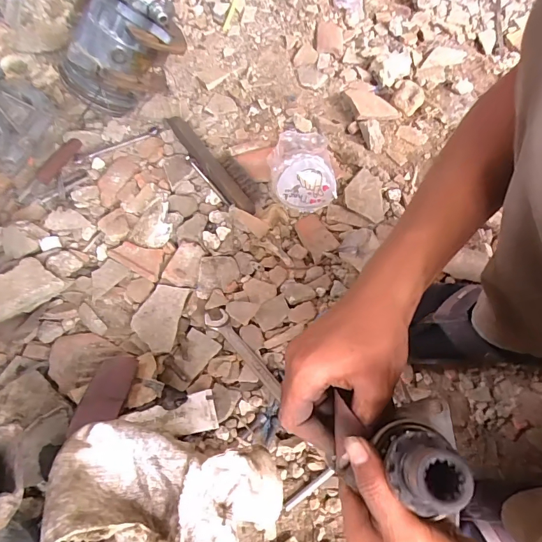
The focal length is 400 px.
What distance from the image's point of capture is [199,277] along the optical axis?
0.55m

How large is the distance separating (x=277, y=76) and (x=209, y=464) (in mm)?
678

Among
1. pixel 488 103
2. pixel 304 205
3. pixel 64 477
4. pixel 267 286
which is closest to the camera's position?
pixel 64 477

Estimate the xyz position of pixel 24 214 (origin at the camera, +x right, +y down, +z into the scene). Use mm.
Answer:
(-387, -89, 623)

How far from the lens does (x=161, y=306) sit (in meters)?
0.54

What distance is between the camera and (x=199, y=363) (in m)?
0.52

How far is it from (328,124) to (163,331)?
43.7 cm

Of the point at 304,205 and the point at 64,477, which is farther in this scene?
the point at 304,205

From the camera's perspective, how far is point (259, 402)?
49.0 cm

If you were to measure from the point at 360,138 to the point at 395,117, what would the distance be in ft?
0.28

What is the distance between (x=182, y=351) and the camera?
1.687 feet

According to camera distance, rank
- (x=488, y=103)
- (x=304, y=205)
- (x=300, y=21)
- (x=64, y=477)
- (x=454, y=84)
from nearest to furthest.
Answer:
(x=64, y=477) < (x=488, y=103) < (x=304, y=205) < (x=454, y=84) < (x=300, y=21)

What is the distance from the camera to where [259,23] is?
81.8 centimetres

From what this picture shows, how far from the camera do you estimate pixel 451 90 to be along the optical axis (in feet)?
2.31

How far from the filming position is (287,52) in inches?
30.04

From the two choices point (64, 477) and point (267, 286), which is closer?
point (64, 477)

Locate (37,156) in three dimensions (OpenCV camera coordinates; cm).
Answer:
(-39.5, -19.4, 67.1)

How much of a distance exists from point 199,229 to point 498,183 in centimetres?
39.3

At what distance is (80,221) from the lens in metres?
0.60

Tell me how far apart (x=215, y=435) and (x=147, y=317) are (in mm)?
176

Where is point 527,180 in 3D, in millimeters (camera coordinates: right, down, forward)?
(150, -53, 232)

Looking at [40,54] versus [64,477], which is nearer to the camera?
[64,477]

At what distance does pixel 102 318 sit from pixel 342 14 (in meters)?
0.77
